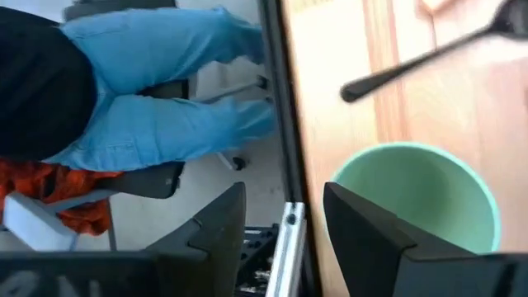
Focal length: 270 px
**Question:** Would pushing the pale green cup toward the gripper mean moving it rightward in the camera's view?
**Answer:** no

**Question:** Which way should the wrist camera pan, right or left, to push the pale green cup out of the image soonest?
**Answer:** left

